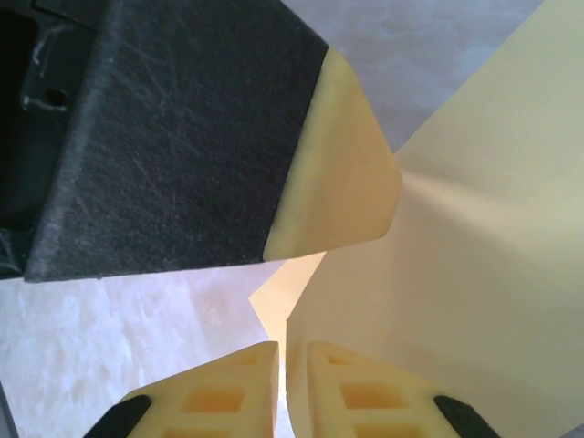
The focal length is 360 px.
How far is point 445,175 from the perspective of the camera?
12.3 centimetres

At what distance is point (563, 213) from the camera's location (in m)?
0.103

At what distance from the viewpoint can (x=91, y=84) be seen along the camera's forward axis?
0.038 metres

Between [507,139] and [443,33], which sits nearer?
[507,139]

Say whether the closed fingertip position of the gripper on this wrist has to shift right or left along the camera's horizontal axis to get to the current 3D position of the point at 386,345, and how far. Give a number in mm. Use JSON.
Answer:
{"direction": "right", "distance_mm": 32}

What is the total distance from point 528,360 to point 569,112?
75mm

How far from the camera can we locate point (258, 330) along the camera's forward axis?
5.95 inches

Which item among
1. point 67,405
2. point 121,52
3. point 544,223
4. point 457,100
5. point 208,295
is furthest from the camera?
point 67,405

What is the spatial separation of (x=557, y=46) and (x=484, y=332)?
9.4 centimetres

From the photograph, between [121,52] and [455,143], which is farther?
[455,143]

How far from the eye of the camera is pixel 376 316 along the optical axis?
0.416 ft

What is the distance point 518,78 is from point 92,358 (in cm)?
25.2

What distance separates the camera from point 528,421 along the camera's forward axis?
9.7 cm

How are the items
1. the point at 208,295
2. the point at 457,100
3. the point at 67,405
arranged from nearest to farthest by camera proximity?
1. the point at 457,100
2. the point at 208,295
3. the point at 67,405

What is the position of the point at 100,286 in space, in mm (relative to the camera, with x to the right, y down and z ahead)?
(-120, 40, 223)

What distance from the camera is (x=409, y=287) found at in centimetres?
12.2

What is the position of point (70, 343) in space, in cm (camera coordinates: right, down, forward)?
(-14.3, 7.8, 22.9)

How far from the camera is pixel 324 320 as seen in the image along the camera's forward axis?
13.7cm

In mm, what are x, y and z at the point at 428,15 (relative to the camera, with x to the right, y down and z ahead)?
(54, -82, 141)

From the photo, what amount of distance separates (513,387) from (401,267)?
47 millimetres

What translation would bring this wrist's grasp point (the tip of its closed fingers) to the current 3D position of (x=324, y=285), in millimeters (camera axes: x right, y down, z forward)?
(12, -11, 47)

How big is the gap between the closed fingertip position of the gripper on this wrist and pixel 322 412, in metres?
0.036

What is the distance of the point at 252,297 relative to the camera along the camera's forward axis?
0.156 metres

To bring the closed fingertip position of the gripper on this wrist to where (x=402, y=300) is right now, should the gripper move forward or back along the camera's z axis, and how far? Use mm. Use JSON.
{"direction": "forward", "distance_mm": 29}

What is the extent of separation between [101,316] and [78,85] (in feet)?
0.690

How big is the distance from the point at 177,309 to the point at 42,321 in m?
0.145

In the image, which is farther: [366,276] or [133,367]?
[133,367]
